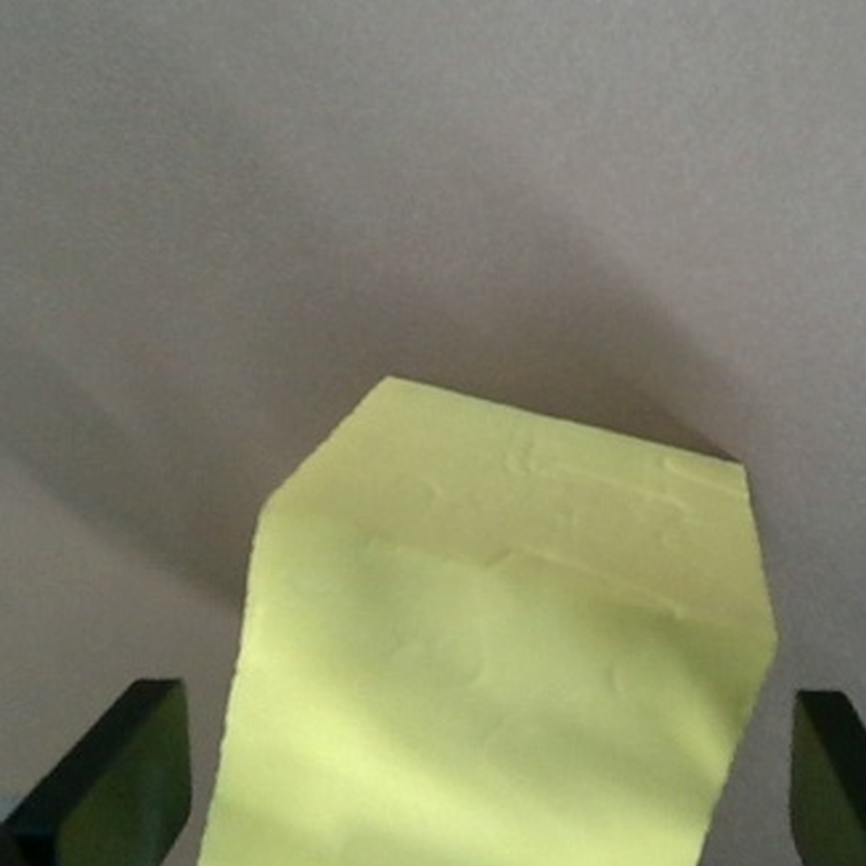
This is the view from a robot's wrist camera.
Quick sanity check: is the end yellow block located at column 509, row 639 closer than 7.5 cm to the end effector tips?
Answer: Yes.
